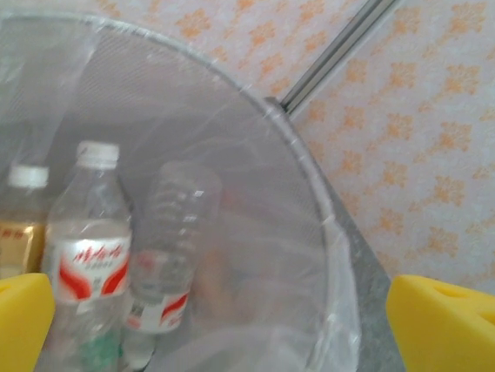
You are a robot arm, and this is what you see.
1. Let me know if the white-capped bottle located at [89, 223] or the half-hidden yellow-labelled bottle located at [7, 249] is nearer to the fingertips.
the white-capped bottle
2. For pointing straight at the bin located at [36, 82], is the needed shift up or down in the camera frame?
up
3. What's the distance between the gripper's fingertips and the red-and-white label located at [158, 317] (centimeters)? A rough figure will do.
25 cm
4. Going 7.1 cm along the direction the fingers point: short of the bin located at [36, 82] still? Answer yes or no.
yes
5. How far sideways must you move the gripper to be aligned with the bin located at [36, 82] (centimeters)? A rough figure will do.
left 13 cm
